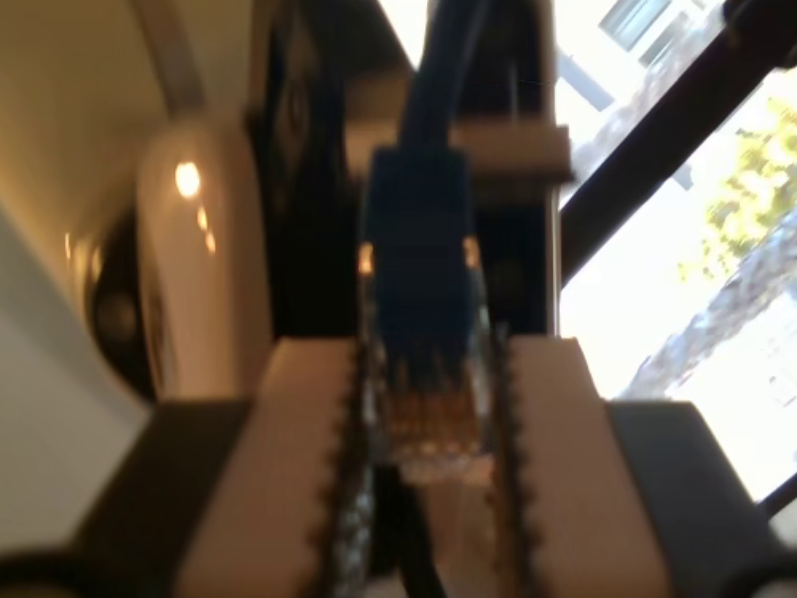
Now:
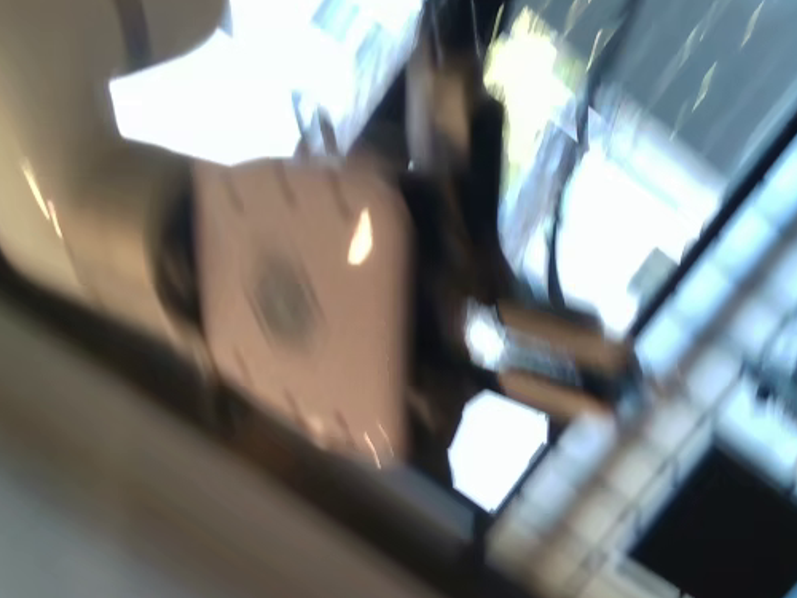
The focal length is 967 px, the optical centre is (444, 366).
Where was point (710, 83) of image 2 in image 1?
out of view
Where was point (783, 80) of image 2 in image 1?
out of view
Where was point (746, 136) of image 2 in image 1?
out of view
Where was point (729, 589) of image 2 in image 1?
out of view
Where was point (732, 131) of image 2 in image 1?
out of view
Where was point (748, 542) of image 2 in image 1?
out of view
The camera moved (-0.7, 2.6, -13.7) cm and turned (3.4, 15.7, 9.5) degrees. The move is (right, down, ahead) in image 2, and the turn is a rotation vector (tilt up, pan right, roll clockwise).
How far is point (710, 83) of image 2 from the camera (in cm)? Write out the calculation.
Match in image 1: out of view, so can't triangulate
Depth by eye ≈ 238.1 cm
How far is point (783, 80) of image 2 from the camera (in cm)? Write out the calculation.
Match in image 1: out of view, so can't triangulate
Depth by eye ≈ 237.2 cm
